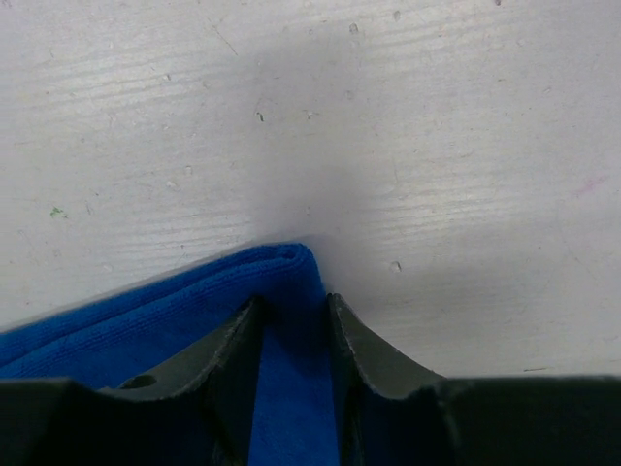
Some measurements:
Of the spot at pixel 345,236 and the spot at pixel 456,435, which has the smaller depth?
The spot at pixel 456,435 sits closer.
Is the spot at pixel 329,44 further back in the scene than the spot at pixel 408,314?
No.
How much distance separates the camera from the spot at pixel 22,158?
Approximately 0.134 m.
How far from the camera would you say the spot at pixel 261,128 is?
It's about 0.129 m away.
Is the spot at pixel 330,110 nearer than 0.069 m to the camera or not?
No.
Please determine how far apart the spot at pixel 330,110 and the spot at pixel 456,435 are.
Roughly 0.113 m in a straight line.
